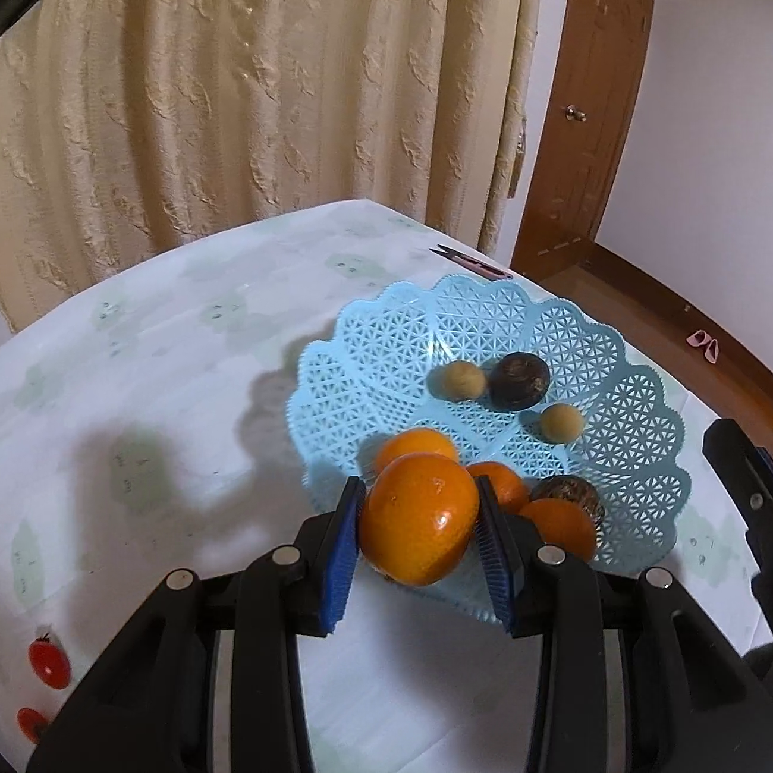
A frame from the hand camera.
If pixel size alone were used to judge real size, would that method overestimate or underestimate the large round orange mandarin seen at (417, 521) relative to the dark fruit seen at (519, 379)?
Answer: Overestimate.
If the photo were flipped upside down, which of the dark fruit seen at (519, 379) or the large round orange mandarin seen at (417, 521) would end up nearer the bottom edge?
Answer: The dark fruit.
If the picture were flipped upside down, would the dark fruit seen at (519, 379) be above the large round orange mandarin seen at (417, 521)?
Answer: No.
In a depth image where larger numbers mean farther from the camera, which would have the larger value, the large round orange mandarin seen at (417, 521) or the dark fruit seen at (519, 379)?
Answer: The dark fruit.
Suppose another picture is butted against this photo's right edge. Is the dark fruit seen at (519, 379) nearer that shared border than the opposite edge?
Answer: Yes.
